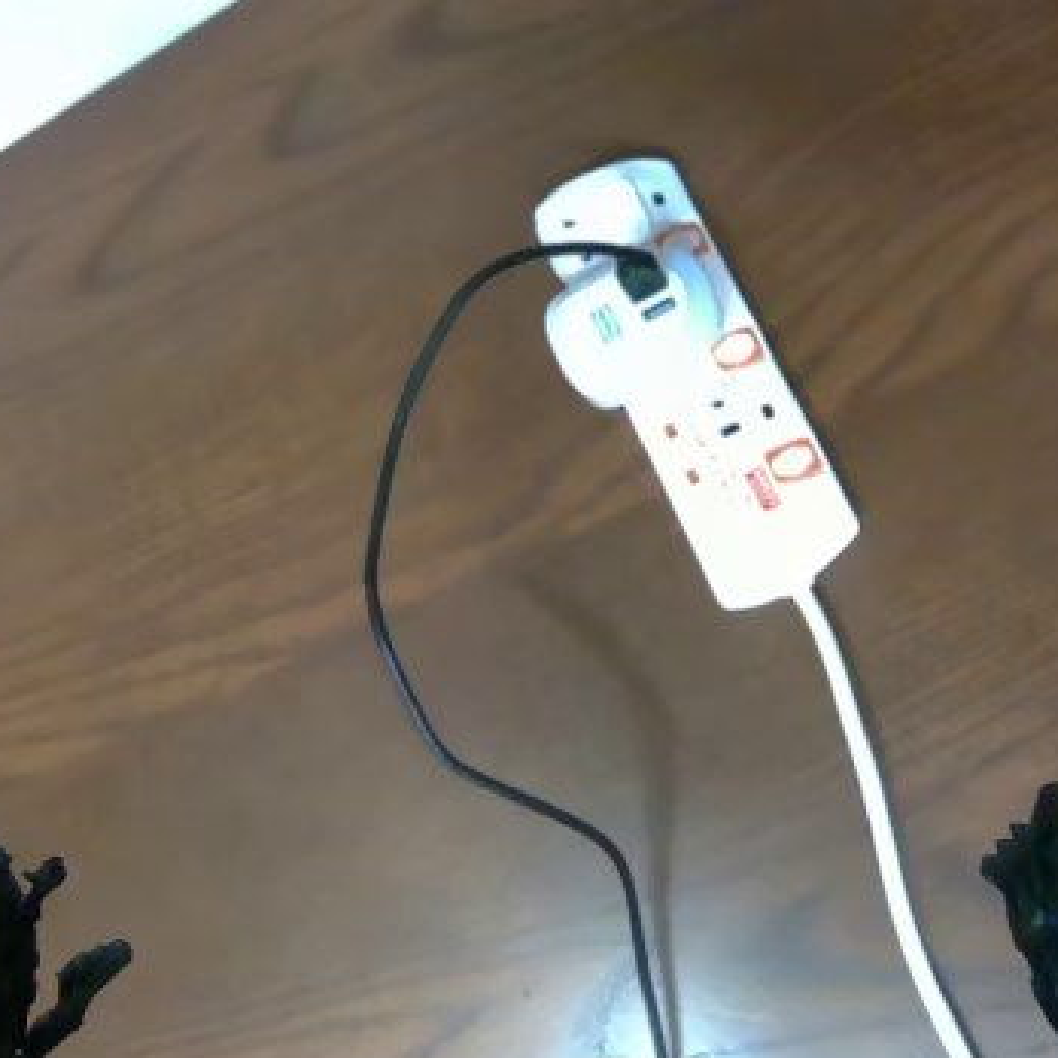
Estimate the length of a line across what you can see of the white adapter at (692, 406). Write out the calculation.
Actual size ~ 20.8 cm
Endpoints: (573, 180), (792, 594)
Apparent size = sqrt((792 - 573)**2 + (594 - 180)**2) = 468 px
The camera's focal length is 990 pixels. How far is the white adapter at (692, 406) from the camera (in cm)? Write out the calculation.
Distance from the camera = focal length * actual size / apparent size = 990 * 20.8 / 468 = 44.0 cm
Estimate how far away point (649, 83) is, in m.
0.47
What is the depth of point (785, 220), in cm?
44.9
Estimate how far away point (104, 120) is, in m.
0.56
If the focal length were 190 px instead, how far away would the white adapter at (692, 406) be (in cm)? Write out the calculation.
Distance from the camera = focal length * actual size / apparent size = 190 * 20.8 / 468 = 8.4 cm
